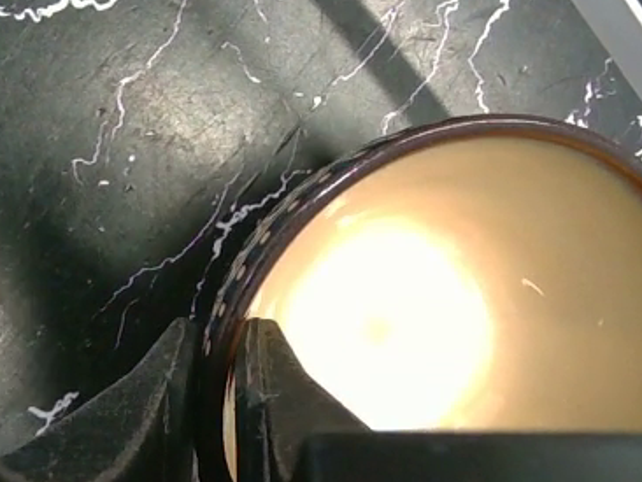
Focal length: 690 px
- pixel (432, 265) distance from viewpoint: 17.6 cm
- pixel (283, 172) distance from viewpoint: 18.2 cm
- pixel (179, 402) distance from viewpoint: 10.1 cm
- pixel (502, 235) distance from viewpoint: 17.0 cm
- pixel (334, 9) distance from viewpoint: 18.2 cm
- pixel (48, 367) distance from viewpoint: 16.7 cm
